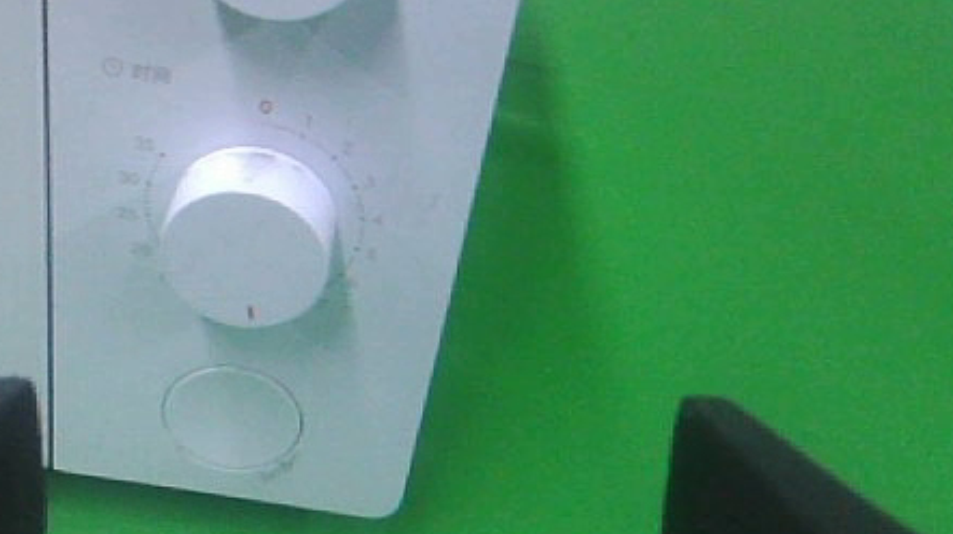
Hey, is the round door button within 62 mm of your fingertips right now?
A) Yes B) No
Answer: B)
To center the gripper on the timer knob, go left or right?
A) right B) left
Answer: B)
Compute the distance along the gripper's forward axis from the finger tips to the timer knob.
A) 191 mm B) 100 mm
Answer: B)
